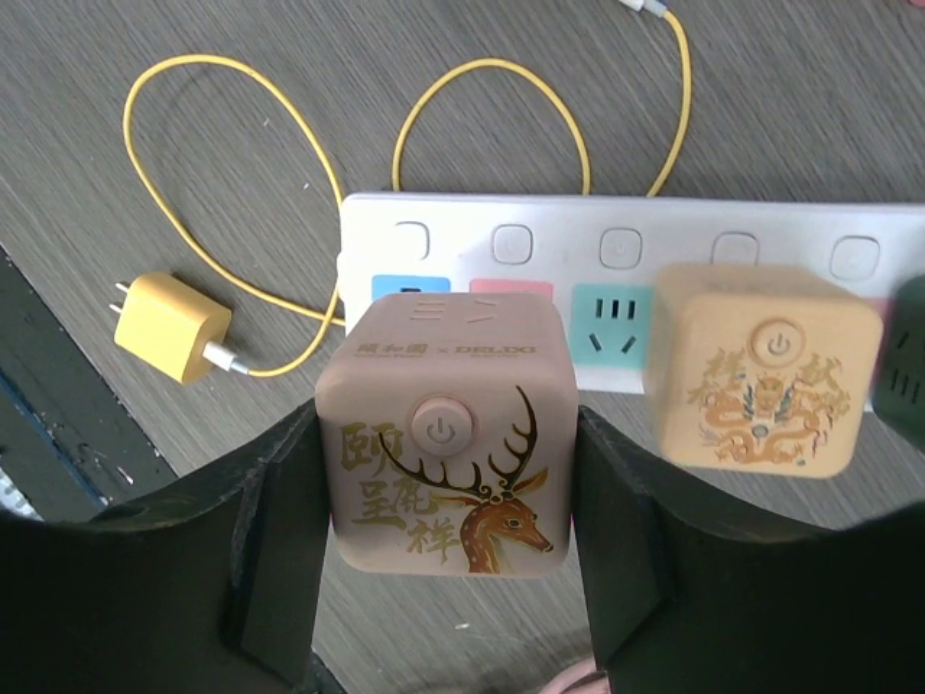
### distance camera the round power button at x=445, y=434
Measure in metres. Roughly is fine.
0.12 metres

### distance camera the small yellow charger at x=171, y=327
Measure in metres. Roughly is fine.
0.28 metres

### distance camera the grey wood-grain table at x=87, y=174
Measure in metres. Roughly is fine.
0.29 metres

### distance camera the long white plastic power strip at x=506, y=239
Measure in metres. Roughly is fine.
0.22 metres

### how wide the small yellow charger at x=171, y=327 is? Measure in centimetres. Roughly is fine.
4 centimetres

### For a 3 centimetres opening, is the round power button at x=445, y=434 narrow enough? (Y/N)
Y

